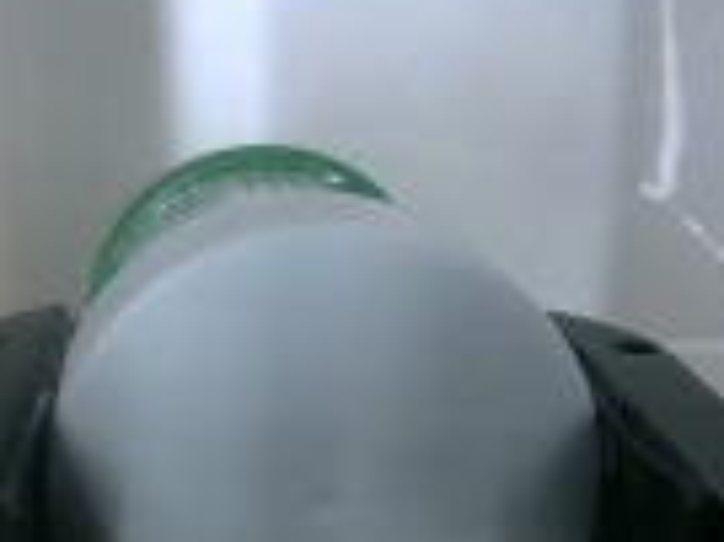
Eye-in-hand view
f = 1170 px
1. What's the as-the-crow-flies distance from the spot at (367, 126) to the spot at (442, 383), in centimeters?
About 12.6 centimetres.
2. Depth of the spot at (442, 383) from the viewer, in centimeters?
About 8.4 centimetres.
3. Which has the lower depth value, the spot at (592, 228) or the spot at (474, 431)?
The spot at (474, 431).
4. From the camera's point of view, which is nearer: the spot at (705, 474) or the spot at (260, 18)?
The spot at (705, 474).
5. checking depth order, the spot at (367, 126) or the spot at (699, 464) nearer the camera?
The spot at (699, 464).
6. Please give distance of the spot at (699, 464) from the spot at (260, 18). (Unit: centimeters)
About 13.7 centimetres.
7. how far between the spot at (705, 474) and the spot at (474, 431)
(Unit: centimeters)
About 1.5 centimetres.
